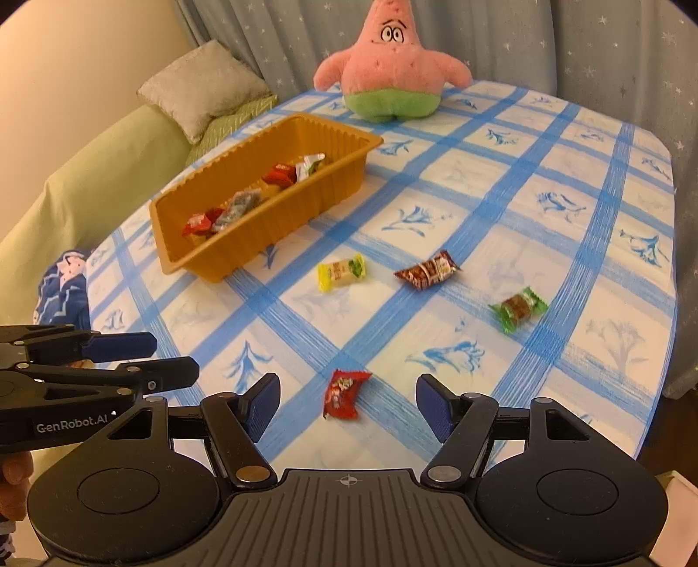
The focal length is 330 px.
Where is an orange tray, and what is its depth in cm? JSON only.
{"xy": [271, 223], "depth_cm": 32.8}
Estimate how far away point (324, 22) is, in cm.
71.8
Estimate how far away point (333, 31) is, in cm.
73.4
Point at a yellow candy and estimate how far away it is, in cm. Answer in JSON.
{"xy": [341, 273], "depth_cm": 29.2}
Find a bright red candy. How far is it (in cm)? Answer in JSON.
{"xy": [345, 394], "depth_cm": 21.8}
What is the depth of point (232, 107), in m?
1.085
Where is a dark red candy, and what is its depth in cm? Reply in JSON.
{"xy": [428, 269], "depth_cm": 26.4}
